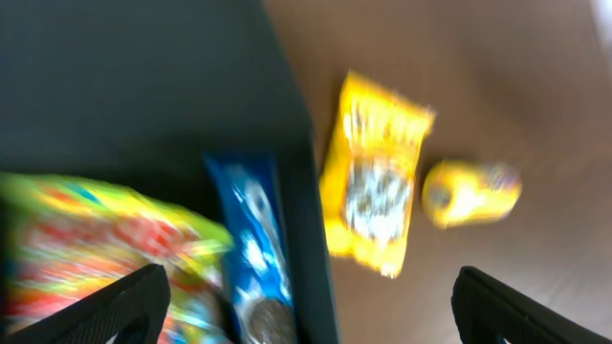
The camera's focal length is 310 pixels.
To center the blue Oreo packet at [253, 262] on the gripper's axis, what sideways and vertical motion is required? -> 39 mm to the left, 86 mm down
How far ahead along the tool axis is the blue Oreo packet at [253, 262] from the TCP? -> about 103 mm
